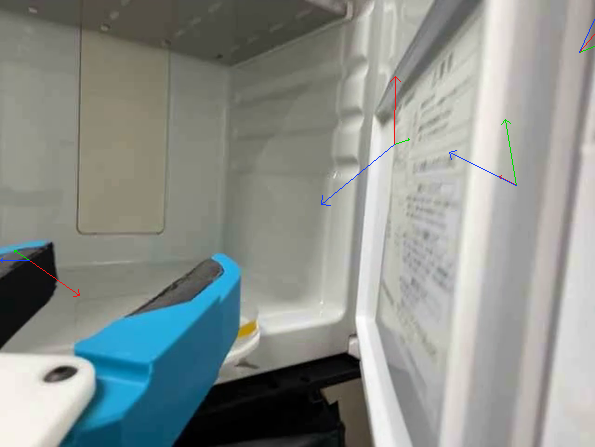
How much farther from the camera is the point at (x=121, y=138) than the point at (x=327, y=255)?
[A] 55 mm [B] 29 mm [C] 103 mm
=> [C]
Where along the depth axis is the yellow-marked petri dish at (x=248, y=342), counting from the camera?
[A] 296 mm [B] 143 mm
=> [A]
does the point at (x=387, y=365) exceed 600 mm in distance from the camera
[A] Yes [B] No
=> [B]
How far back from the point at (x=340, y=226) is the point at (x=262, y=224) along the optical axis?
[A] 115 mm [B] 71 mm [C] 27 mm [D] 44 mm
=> [A]
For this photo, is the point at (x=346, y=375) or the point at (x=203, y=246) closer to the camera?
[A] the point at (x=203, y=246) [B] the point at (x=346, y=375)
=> [B]
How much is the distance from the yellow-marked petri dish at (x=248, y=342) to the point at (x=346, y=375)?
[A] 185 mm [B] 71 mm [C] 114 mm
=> [C]
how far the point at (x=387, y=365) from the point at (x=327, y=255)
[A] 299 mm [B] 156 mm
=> [B]
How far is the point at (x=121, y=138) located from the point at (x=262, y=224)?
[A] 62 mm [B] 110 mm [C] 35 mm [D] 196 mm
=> [D]
